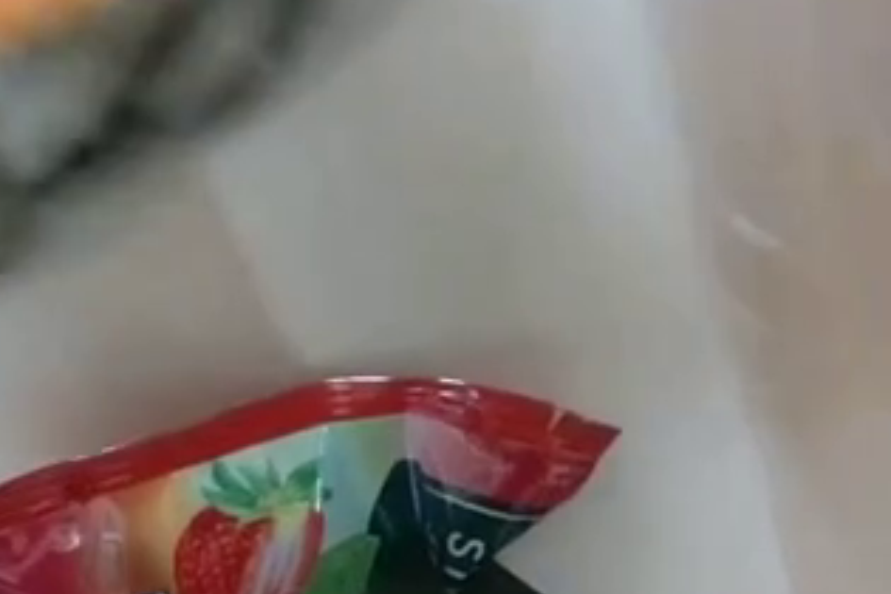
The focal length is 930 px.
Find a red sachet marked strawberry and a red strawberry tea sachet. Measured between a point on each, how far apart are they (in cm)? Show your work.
Red sachet marked strawberry: at (247, 547), depth: about 9.4 cm
Red strawberry tea sachet: at (159, 564), depth: about 9.4 cm
Difference in the image plane: about 0.9 cm
Depth difference = 9.4 - 9.4 = 0.0 cm
Distance = sqrt(difference in the image plane^2 + depth difference^2) = sqrt(0.9^2 + 0.0^2) = 0.9 cm
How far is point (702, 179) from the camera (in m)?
0.083
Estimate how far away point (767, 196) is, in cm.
8.3
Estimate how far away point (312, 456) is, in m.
0.091
